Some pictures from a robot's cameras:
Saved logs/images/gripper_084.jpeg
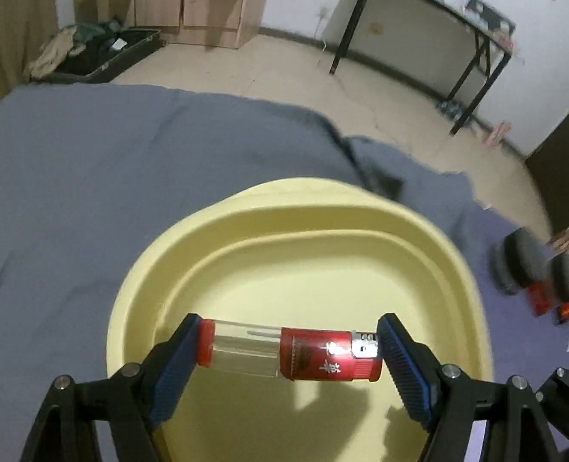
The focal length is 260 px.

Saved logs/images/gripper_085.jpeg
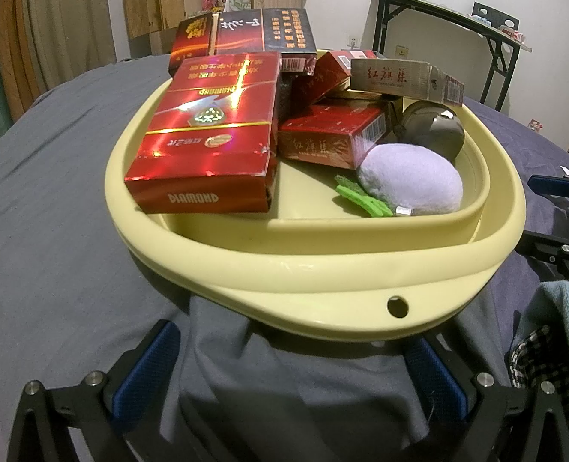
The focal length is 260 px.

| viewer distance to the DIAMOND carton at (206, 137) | 97 millimeters |
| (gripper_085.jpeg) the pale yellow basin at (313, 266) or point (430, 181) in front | the pale yellow basin at (313, 266) |
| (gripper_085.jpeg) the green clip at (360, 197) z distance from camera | 134 millimeters |
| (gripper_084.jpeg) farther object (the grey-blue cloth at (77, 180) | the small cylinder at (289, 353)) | the grey-blue cloth |
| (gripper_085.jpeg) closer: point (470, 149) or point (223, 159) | point (223, 159) |
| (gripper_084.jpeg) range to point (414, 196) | 223 millimeters |
